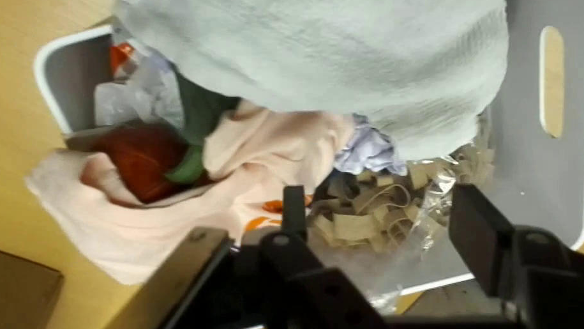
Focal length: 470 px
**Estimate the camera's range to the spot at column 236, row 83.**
Around 26.6 cm.

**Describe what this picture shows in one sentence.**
A gripper is above a grey bin with a white rim, which holds crumpled cloths, clear plastic and brown shredded packing material, with some of the cloth hanging over the side.

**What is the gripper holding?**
Nothing that can be seen.

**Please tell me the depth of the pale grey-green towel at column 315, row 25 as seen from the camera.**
Around 25.3 cm.

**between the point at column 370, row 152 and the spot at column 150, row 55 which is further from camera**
The point at column 370, row 152.

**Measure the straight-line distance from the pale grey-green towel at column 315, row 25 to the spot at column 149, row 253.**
Around 17.4 cm.

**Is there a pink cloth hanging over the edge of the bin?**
Yes, there is.

